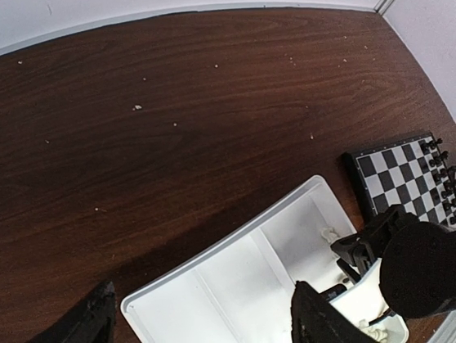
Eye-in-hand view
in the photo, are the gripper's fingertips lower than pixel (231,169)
yes
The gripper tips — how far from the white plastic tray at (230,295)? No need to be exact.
21 cm
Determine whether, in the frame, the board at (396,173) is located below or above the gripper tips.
above
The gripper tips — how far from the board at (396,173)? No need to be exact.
42 cm
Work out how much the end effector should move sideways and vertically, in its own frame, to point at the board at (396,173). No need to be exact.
right by 32 cm, down by 9 cm
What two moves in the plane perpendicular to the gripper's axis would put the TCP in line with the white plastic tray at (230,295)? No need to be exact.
right by 3 cm, down by 17 cm
